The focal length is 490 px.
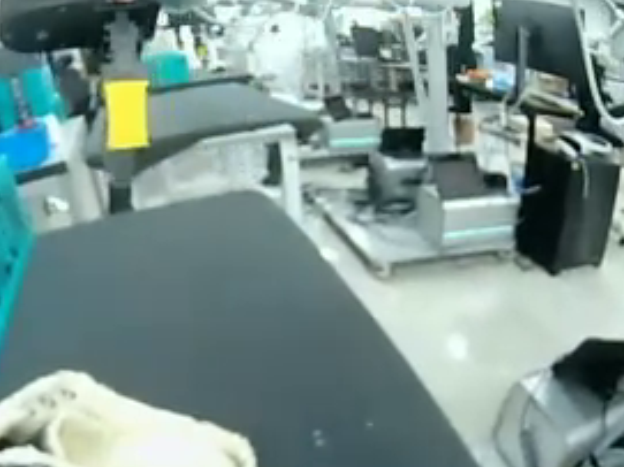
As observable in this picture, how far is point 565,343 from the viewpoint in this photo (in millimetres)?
1646

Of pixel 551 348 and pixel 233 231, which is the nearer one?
pixel 233 231

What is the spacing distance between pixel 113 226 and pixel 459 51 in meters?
1.904

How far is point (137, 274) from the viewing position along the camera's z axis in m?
0.577

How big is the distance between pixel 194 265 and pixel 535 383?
2.722 ft

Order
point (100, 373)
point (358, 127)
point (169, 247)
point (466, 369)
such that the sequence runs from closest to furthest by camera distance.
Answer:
point (100, 373) < point (169, 247) < point (466, 369) < point (358, 127)

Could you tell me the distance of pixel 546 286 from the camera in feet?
6.577

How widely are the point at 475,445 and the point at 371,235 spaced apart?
3.759ft

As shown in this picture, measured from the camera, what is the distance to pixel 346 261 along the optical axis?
215.2cm

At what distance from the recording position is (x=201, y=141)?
1.387 metres

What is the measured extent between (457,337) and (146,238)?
4.231 feet

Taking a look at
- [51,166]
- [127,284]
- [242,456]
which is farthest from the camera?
[51,166]

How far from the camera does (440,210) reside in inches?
79.45

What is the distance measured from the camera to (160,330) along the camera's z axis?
0.469 metres

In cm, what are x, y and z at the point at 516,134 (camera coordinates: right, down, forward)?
(128.6, -66.7, 280.4)

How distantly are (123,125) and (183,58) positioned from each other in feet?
9.048

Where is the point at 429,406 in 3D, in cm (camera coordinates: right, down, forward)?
(10.1, 13.2, 37.5)

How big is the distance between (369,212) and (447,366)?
1.058m

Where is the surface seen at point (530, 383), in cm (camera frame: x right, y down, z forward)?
(51.8, 29.3, 100.6)

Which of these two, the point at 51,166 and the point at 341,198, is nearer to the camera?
the point at 51,166

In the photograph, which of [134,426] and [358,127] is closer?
[134,426]

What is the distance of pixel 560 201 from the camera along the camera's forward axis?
6.502 feet

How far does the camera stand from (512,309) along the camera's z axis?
1841mm
